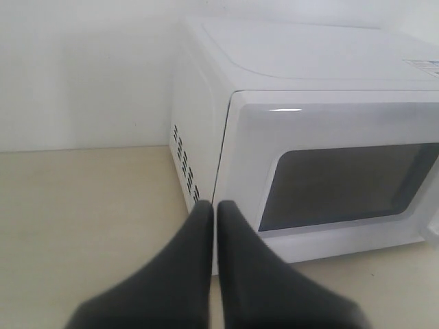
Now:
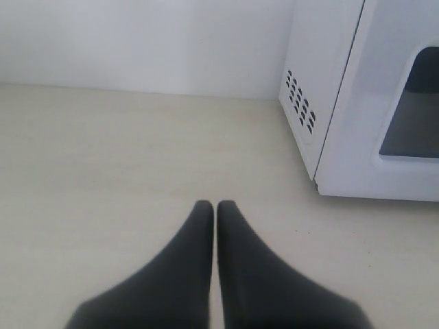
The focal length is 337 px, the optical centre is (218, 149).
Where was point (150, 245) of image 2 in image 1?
out of view
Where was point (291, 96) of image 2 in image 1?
[179, 154]
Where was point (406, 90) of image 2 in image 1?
[273, 184]
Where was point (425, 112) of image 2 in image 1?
[292, 196]
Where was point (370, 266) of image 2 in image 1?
out of view
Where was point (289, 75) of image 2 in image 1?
[176, 130]
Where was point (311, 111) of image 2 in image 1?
[195, 185]
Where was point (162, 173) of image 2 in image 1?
[36, 274]
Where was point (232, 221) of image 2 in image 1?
on the gripper
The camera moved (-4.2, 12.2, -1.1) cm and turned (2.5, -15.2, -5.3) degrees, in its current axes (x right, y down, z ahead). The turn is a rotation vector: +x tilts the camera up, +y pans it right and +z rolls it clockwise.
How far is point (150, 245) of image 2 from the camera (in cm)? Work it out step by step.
Match in image 1: out of view, so can't triangulate
Estimated depth ~ 35.4 cm
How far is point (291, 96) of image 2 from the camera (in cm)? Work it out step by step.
Match in image 1: (179, 154)
Lens distortion: small
Corrected for the turn = (179, 154) rotated by (-2.5, 15.2, 5.3) degrees = (268, 169)
Disparity in y = 169 - 96 = 73 px
Pixels from centre = 169 - 149 = 20 px
Depth = (focal length * move down - pixels from centre * move ahead) / disparity = (337 * 12.2 - 20 * (-1.1)) / 73 = (4111.4 - (-22)) / 73 = 4133.4 / 73 = 56.6 cm
